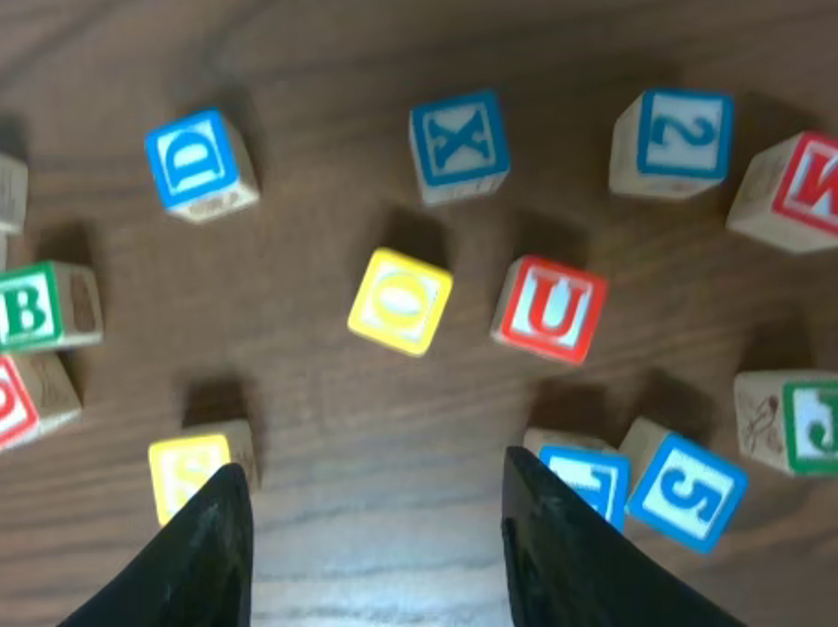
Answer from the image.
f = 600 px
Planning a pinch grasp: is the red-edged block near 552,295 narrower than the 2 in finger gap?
Yes.
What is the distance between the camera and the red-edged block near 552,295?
206 mm.
